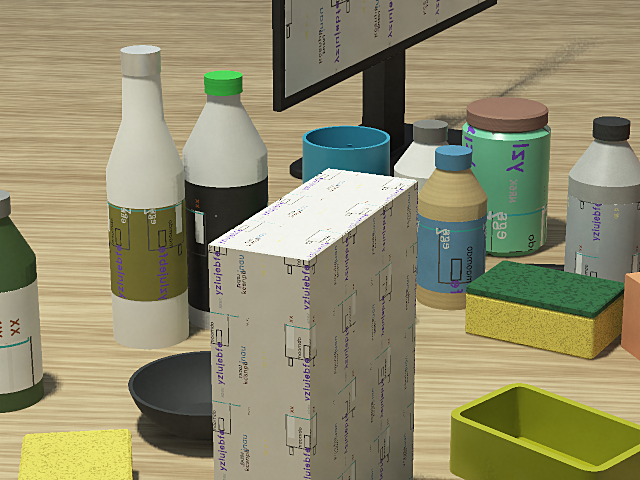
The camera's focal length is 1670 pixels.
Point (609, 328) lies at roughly 1.30 meters from the camera.
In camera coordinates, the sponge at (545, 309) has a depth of 1.29 meters.
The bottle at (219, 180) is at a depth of 1.30 meters.
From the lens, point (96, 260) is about 1.49 meters away.
